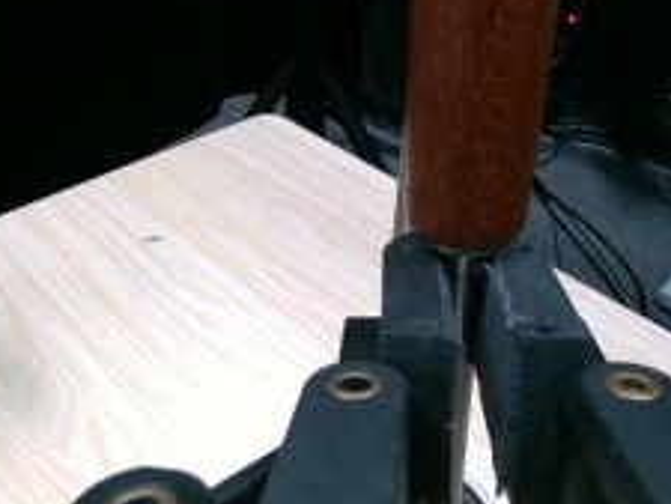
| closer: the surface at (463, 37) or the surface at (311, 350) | The surface at (463, 37) |
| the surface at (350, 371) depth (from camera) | 7.4 cm |
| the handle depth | 8.0 cm |
